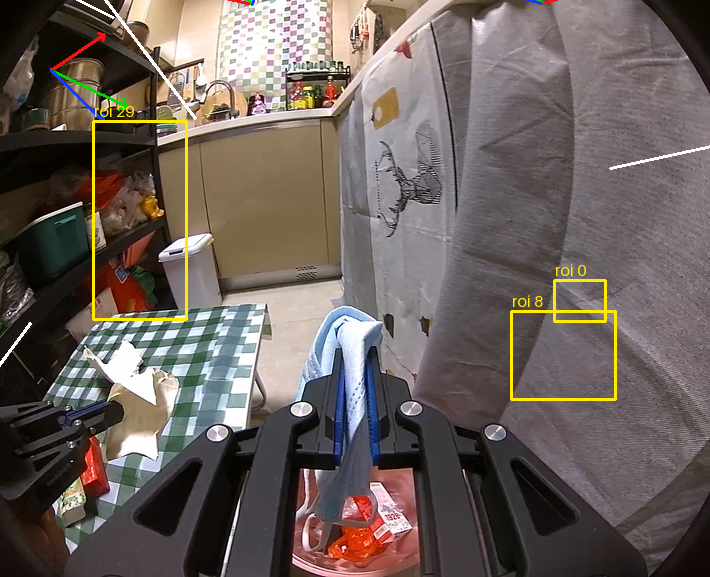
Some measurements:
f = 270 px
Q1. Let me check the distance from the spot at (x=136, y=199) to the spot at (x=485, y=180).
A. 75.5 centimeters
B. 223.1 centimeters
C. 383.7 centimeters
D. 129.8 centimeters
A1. D

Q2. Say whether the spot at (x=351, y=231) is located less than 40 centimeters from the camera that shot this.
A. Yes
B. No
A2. B

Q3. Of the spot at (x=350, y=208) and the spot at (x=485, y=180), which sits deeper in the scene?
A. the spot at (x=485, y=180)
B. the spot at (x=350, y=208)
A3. B

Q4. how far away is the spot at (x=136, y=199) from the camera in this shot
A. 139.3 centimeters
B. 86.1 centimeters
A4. B

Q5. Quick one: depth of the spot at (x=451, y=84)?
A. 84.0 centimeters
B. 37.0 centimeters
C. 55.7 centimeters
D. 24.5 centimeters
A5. D

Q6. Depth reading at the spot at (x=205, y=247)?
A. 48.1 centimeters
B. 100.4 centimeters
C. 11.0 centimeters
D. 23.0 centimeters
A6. B

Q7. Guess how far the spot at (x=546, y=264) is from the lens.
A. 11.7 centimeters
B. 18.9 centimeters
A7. B

